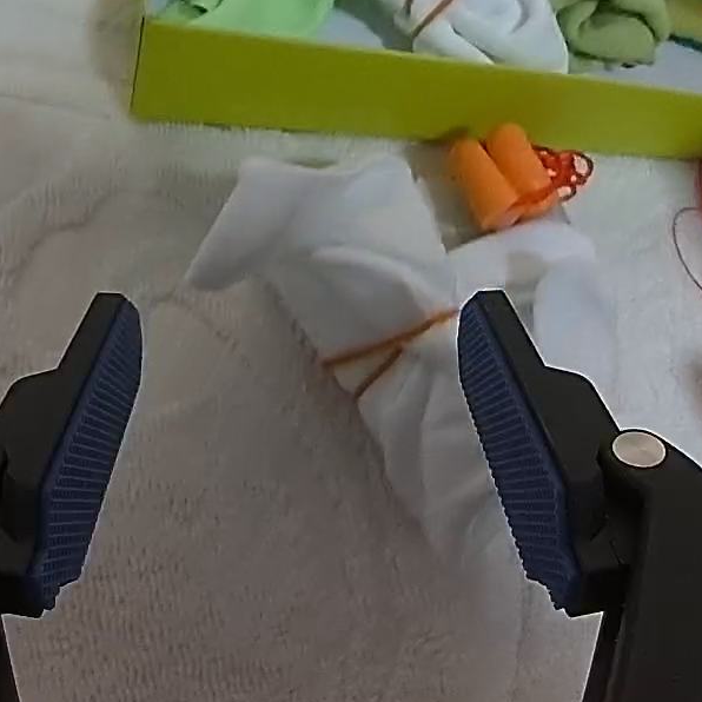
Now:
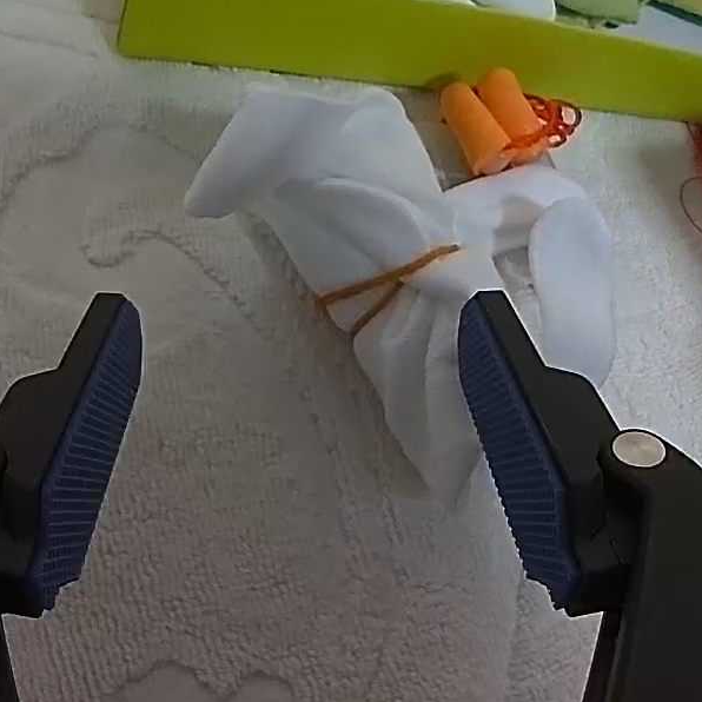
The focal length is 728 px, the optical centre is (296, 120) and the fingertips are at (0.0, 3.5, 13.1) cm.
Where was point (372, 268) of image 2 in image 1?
[375, 333]
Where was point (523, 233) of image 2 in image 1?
[528, 289]
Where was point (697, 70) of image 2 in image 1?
out of view
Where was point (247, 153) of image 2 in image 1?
[253, 221]
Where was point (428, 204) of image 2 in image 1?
[429, 270]
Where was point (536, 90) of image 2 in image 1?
[547, 141]
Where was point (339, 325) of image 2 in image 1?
[344, 386]
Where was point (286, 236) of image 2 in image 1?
[293, 299]
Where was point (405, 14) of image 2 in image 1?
[414, 73]
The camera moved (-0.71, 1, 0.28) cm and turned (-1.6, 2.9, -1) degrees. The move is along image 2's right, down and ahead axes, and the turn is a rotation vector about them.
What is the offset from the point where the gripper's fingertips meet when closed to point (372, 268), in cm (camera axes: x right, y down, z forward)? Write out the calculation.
In image 1: (375, 333)
Lens distortion: too large to triangulate
Depth by eye: about 13.6 cm
Right of the camera = (x - centre x) * depth / focal length = (372 - 296) * 13.6 / 728 = 1.4 cm
Down from the camera = (y - centre y) * depth / focal length = (268 - 120) * 13.6 / 728 = 2.8 cm
From the fingertips = (right, down, depth) - fingertips = (1.4, 2.8, 13.6) - (0.0, 3.5, 13.1) = (1.4, -0.7, 0.5) cm
Is that point where the fingertips would close? maybe
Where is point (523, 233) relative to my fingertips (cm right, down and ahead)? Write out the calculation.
In image 1: (528, 289)
Lens distortion: large, but it has little effect on this depth
Corrected for the turn = (528, 289) rotated by (1.6, -2.9, 1) degrees = (484, 269)
Parallax in x = 484 - 523 = -39 px
Pixels from centre = 484 - 296 = 188 px
Depth = (focal length * move right - pixels from centre * move ahead) / parallax = (728 * (-0.71) - 188 * 0.28) / (-39) = (-516.88 - 52.64) / (-39) = -569.52 / (-39) = 14.6 cm
Right of the camera: about 4.8 cm
Down from the camera: about 2.4 cm
From the fingertips = (right, down, depth) - fingertips = (4.8, 2.4, 14.6) - (0.0, 3.5, 13.1) = (4.8, -1.1, 1.5) cm
Is that point where the fingertips would close? no
